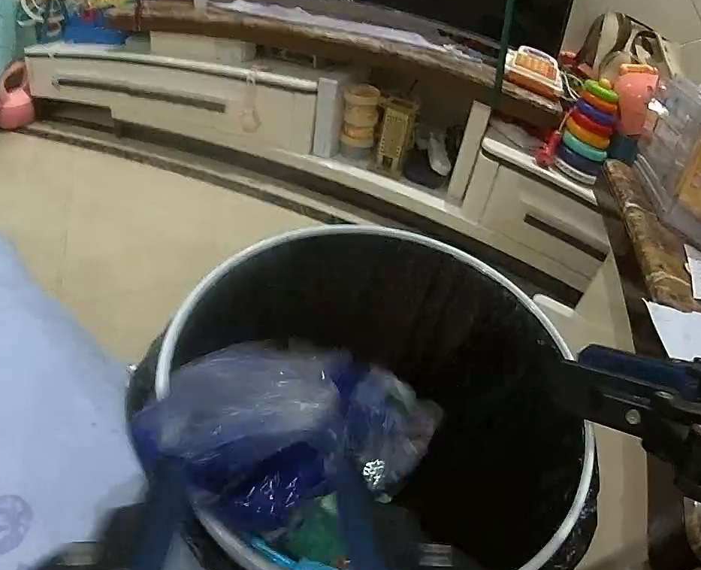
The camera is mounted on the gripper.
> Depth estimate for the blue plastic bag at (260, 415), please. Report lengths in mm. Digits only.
134
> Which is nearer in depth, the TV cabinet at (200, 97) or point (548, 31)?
point (548, 31)
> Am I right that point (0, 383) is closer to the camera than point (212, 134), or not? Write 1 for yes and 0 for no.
1
